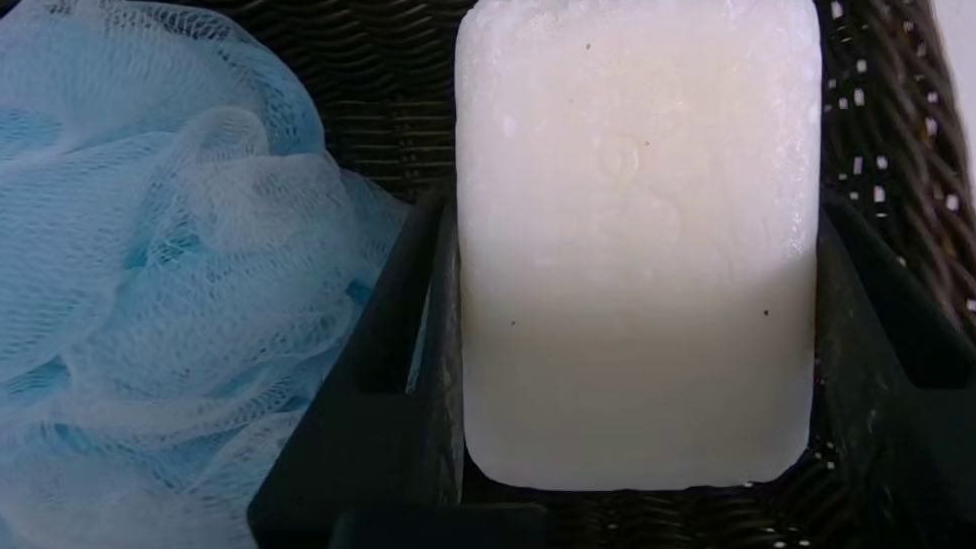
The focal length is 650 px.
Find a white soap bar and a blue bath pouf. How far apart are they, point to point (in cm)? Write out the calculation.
White soap bar: pixel (639, 233), depth ~ 11.0 cm
Blue bath pouf: pixel (127, 254), depth ~ 12.1 cm
Offset across the image ~ 9.6 cm
Depth offset = 12.1 - 11.0 = 1.1 cm
Straight-line distance = sqrt(offset across the image**2 + depth offset**2) = sqrt(9.6**2 + 1.1**2) = 9.7 cm
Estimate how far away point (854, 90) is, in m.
0.160
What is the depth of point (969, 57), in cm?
27.4
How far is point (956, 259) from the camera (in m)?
0.140
